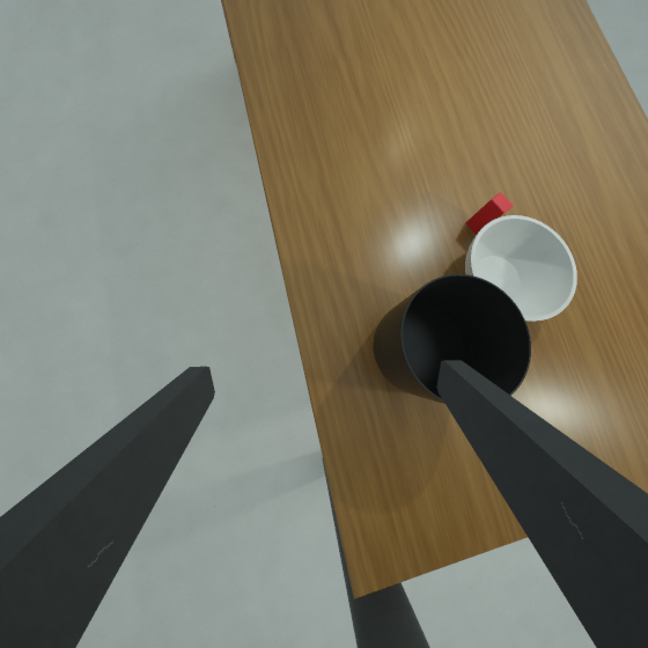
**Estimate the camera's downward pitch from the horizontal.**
about 79 degrees

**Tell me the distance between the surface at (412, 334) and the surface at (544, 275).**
about 7.9 in

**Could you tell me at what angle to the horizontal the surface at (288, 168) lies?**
about 0 degrees

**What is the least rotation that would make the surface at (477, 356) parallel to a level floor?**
about 88 degrees

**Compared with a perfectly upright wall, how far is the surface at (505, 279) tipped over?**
about 90 degrees

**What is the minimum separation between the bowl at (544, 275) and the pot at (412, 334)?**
about 0.9 in

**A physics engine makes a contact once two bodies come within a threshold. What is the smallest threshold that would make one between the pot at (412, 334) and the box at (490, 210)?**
about 5.2 in

